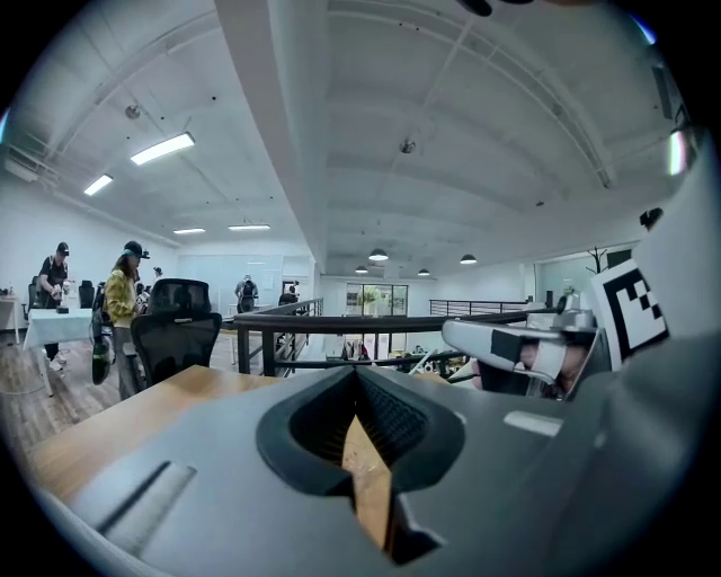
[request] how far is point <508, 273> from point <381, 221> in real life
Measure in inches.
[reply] 190 inches
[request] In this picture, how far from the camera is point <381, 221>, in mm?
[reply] 5428 millimeters
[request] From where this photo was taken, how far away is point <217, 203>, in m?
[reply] 3.90 meters
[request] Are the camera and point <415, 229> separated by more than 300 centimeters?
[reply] yes
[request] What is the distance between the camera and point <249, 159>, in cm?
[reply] 263 centimeters
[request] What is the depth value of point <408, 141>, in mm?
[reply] 1669 millimeters
